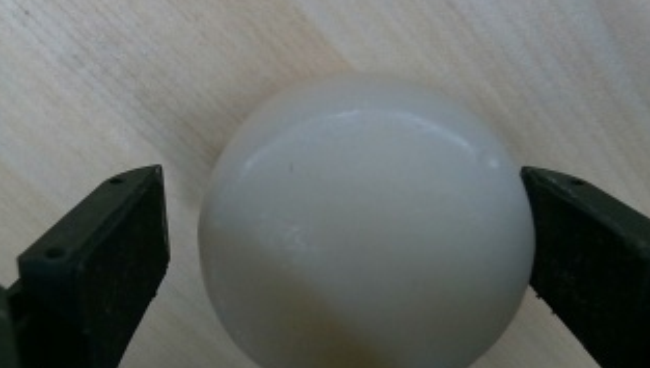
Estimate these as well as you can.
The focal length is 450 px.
Operator: distance pixel [520, 40] and pixel [432, 219]
Answer in cm.
Robot: It comes to 6.0cm.
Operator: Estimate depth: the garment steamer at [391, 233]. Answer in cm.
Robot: This photo doesn't show any garment steamer.
Operator: Where in the image do you see the glossy white ball, and how far from the camera (in cm)?
Robot: [366, 233], 7.3cm
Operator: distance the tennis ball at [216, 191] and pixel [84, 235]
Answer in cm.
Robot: I can't see the tennis ball here.
